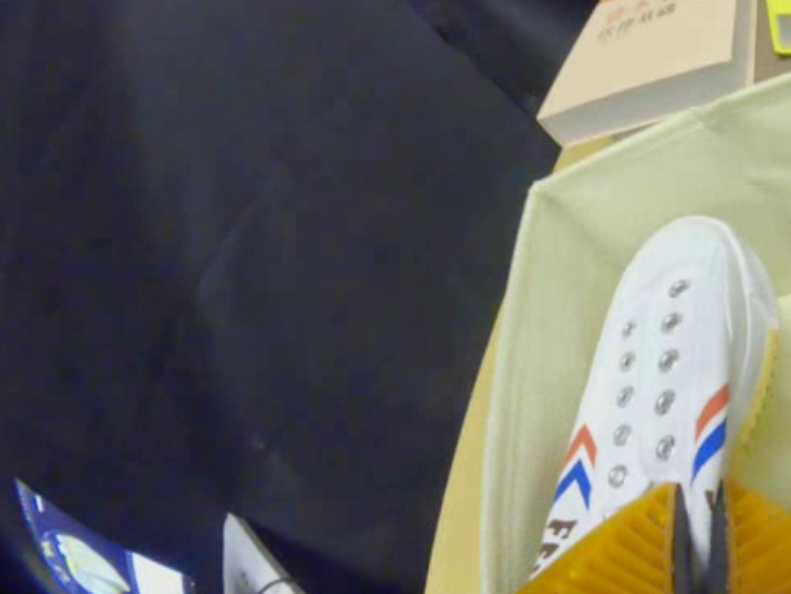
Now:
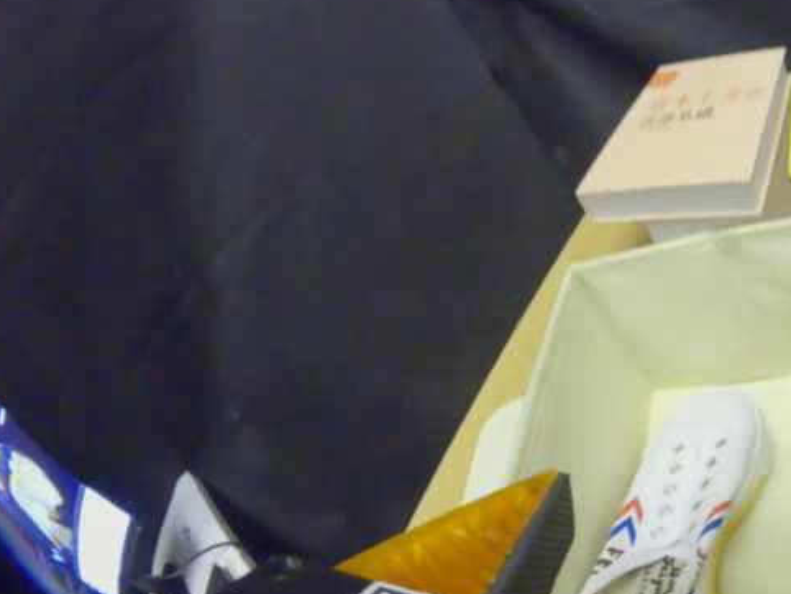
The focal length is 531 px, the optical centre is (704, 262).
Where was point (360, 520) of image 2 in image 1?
[402, 525]
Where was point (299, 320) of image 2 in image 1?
[293, 329]
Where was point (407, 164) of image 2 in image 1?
[369, 143]
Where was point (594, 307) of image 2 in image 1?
[572, 228]
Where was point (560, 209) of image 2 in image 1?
[541, 158]
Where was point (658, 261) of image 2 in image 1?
[638, 157]
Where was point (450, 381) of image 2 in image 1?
[466, 361]
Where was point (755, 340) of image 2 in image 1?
[781, 240]
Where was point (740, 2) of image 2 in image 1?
out of view
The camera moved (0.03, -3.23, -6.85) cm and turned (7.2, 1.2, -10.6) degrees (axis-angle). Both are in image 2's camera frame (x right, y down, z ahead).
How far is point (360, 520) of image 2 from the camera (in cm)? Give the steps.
In image 1: (402, 525)
Lens distortion: too large to triangulate
Estimated depth ≈ 68.1 cm
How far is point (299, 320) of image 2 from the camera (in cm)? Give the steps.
In image 1: (293, 329)
Lens distortion: too large to triangulate
Estimated depth ≈ 62.6 cm
